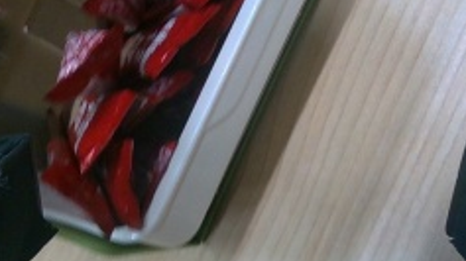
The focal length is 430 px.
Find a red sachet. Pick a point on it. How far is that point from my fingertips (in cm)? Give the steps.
Where the fingertips would meet: pixel (240, 165), depth ~ 11.4 cm
Red sachet: pixel (93, 46), depth ~ 12.7 cm
Ahead = object depth - fingertip depth = 12.7 - 11.4 = 1.3 cm
Right of the fingertips ~ -4.3 cm
Down from the fingertips ~ -3.5 cm
Straight-line distance = sqrt(ahead**2 + right**2 + down**2) = sqrt(1.3**2 + (-4.3)**2 + (-3.5)**2) = 5.7 cm
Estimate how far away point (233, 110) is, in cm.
13.4
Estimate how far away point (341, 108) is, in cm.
16.9
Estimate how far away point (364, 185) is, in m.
0.152
